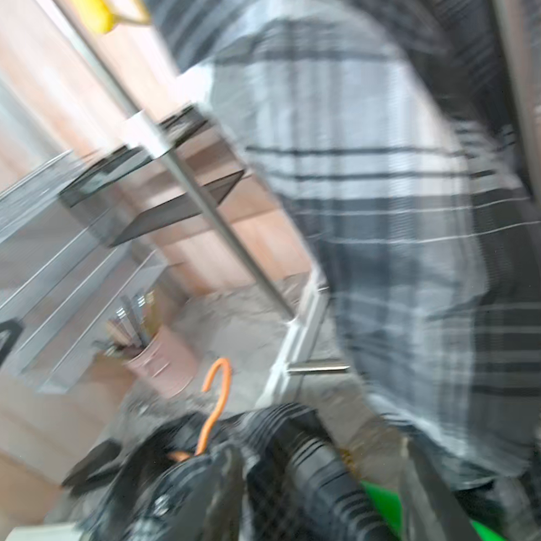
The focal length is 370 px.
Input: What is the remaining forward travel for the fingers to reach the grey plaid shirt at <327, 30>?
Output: Approx. 84 mm.
